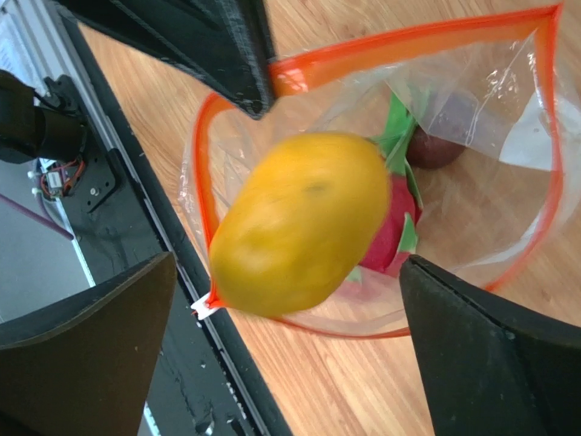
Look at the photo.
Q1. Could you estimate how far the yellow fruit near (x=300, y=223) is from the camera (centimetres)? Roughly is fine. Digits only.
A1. 14

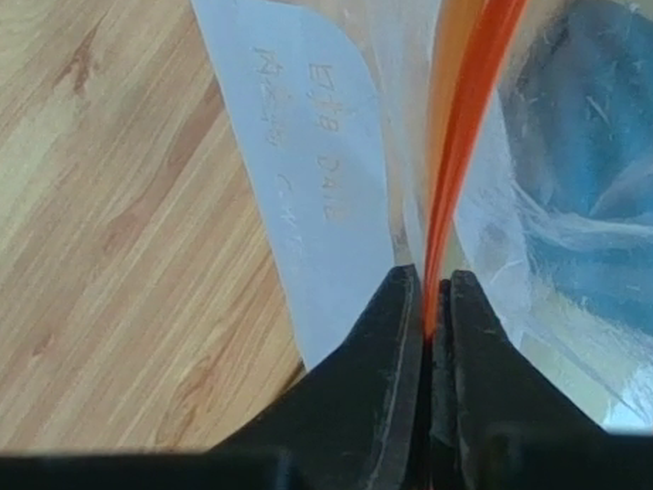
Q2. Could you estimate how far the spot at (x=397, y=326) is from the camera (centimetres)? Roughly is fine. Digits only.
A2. 12

